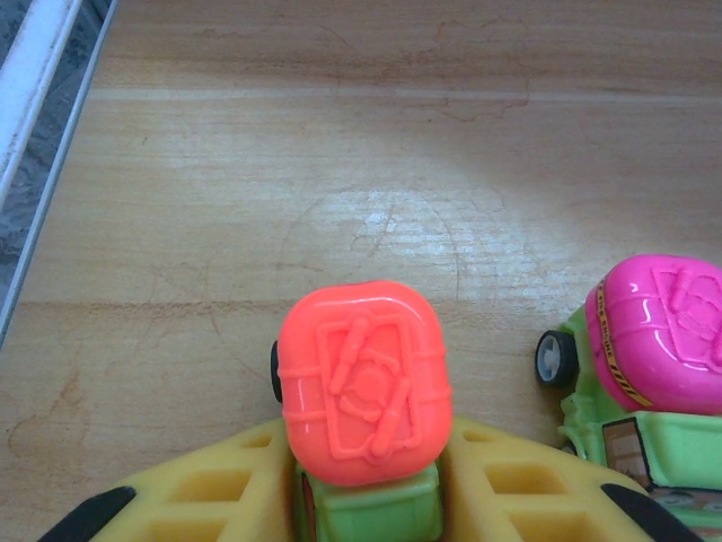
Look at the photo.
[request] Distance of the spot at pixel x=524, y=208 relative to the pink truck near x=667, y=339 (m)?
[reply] 0.058 meters
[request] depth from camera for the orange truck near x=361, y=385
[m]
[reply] 0.063 meters
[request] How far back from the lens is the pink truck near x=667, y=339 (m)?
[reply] 0.075 meters
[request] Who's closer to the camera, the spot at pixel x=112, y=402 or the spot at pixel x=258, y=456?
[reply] The spot at pixel x=258, y=456
